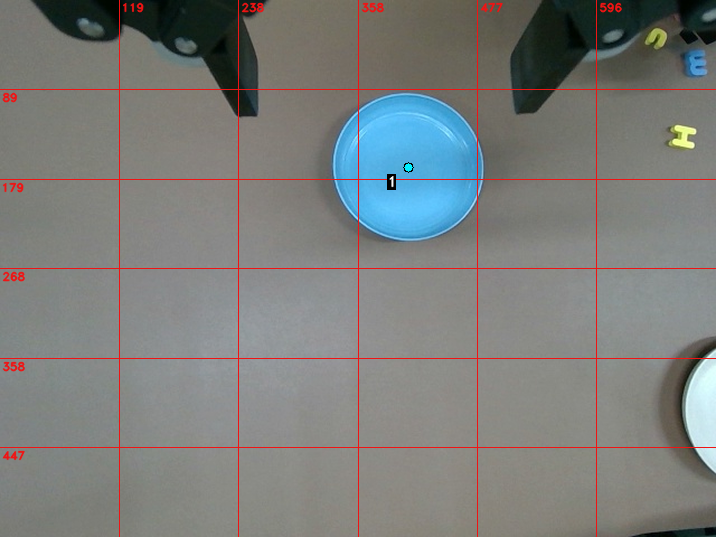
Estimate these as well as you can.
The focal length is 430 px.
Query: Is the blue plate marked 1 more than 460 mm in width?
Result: no
